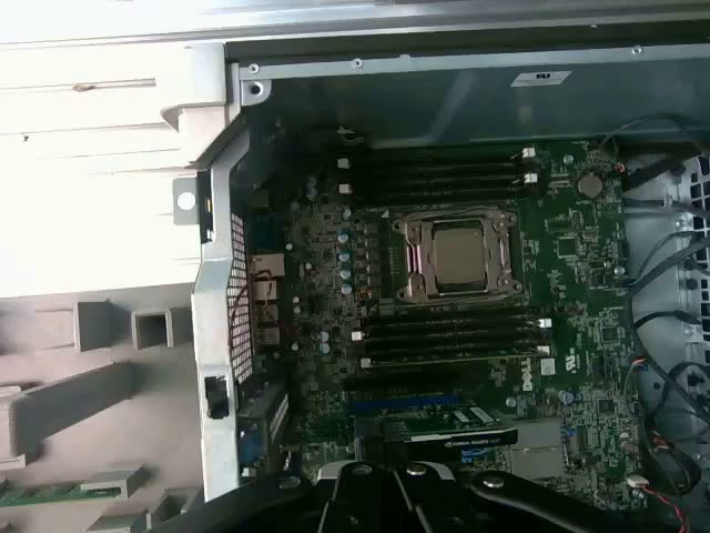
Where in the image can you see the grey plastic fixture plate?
[67, 439]

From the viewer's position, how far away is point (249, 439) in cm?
23.5

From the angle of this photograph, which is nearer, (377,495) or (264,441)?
(377,495)

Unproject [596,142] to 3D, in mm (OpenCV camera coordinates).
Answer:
(204, -109, 365)

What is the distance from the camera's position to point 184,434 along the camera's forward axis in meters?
0.362

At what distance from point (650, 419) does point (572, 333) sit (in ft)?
0.317

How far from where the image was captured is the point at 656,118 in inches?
12.72

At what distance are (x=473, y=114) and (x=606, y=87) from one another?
0.081 m

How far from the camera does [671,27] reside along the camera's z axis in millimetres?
229

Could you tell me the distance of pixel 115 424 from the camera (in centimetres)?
36.0

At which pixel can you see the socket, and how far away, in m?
(457, 255), 0.353 m

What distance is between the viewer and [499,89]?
0.265 metres

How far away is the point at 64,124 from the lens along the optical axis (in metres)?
0.376

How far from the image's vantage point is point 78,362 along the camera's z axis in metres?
0.361

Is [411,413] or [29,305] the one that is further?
[29,305]

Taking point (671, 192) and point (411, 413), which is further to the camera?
point (671, 192)

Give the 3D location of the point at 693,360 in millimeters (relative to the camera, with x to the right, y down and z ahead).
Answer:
(283, 72, 361)

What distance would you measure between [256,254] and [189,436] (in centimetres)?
16.5
